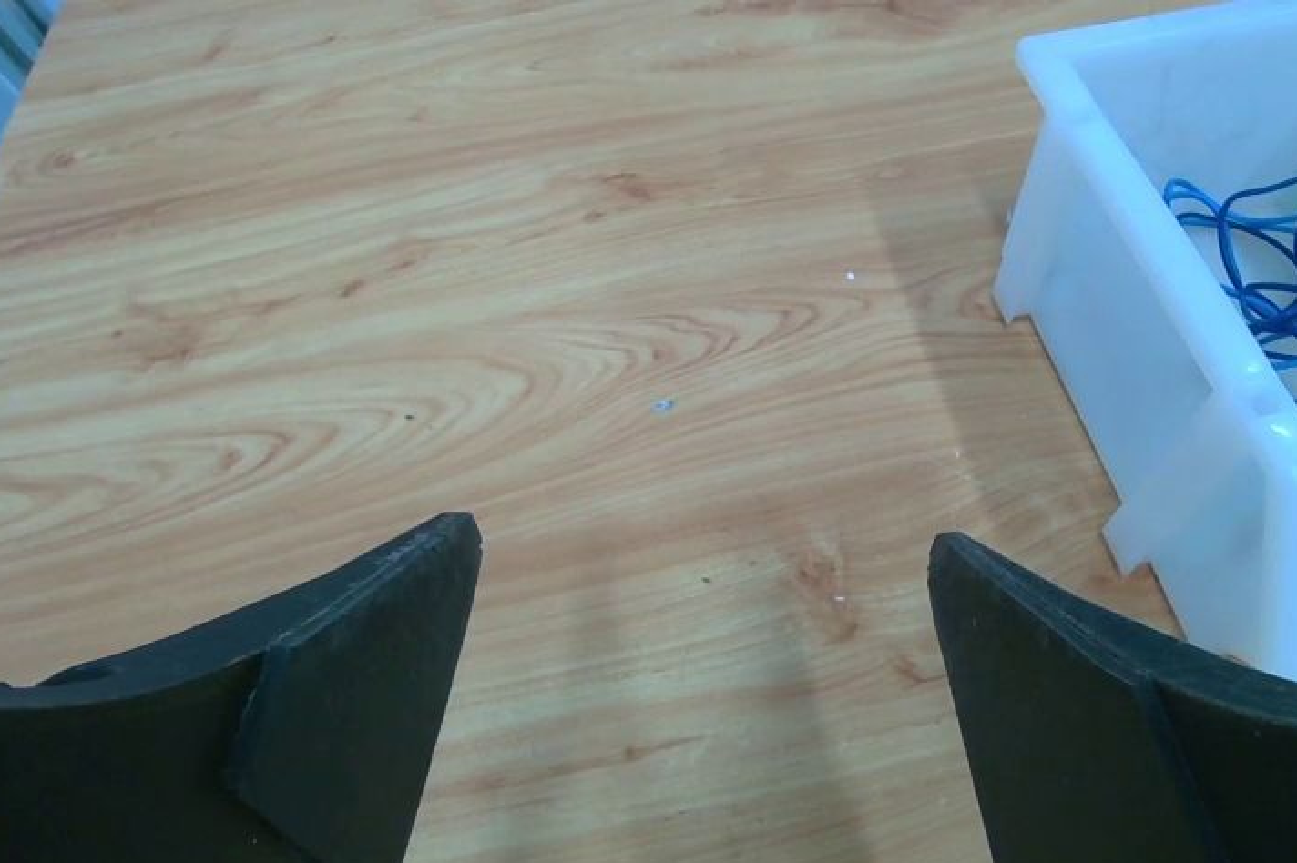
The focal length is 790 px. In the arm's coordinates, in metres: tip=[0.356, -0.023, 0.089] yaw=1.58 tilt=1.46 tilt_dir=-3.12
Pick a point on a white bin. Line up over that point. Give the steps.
White bin: at (1226, 95)
Going straight down, the gripper lands at: (738, 669)
Offset right in the image ≈ 0.150 m
Offset up in the image ≈ 0.148 m
Image right, in the arm's axes = (cos(yaw), sin(yaw)) = (cos(1.58), sin(1.58)) = (-0.009, 1.000)
Image up, in the arm's axes = (-sin(yaw), cos(yaw)) = (-1.000, -0.009)
Move = offset right * image right + offset up * image up = 0.150 * (-0.009, 1.000) + 0.148 * (-1.000, -0.009) = (-0.149, 0.149) m
Goal = tip + move = (0.356, -0.023) + (-0.149, 0.149) = (0.207, 0.126) m
Length of the move = sqrt((-0.149)^2 + 0.149^2) = 0.211 m
Lined up to begin with (within 0.02 m)? 0.211 >= 0.02, so no
